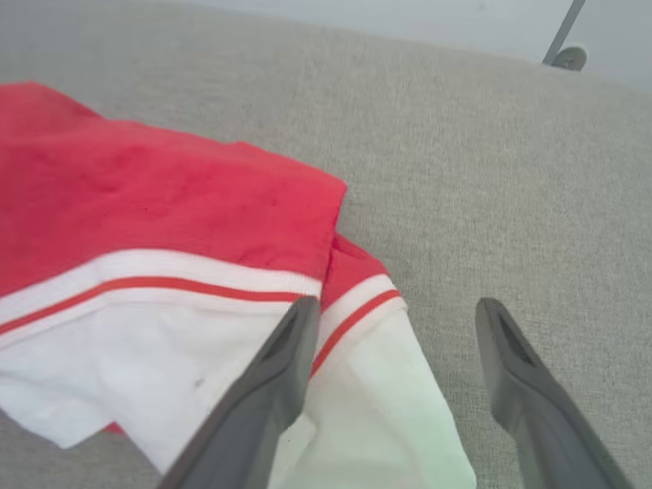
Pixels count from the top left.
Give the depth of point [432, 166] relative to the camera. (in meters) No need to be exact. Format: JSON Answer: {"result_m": 0.26}
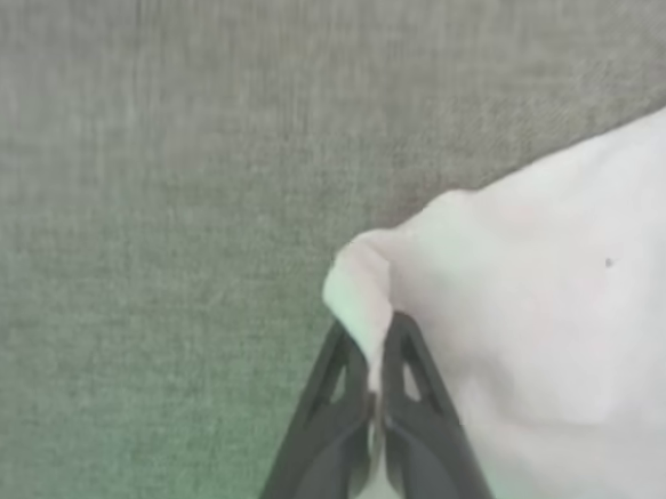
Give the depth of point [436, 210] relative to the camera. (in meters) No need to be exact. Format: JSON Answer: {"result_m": 0.10}
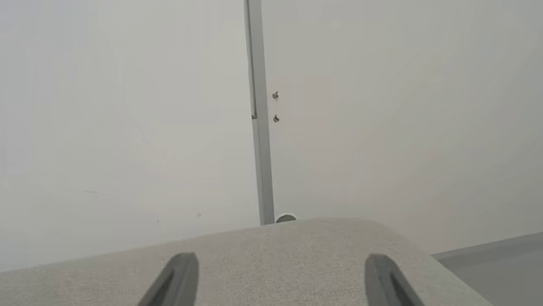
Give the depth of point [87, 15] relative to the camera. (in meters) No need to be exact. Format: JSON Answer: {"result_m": 0.56}
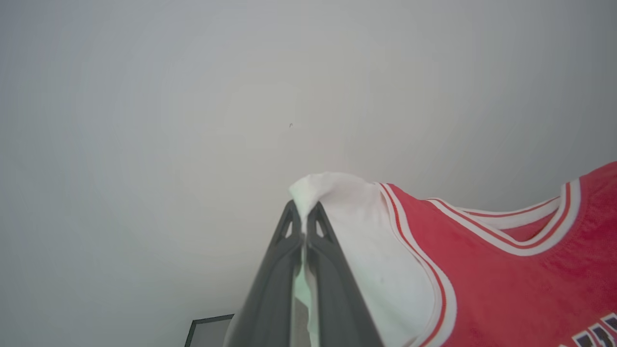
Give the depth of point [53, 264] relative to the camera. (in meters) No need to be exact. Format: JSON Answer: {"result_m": 0.49}
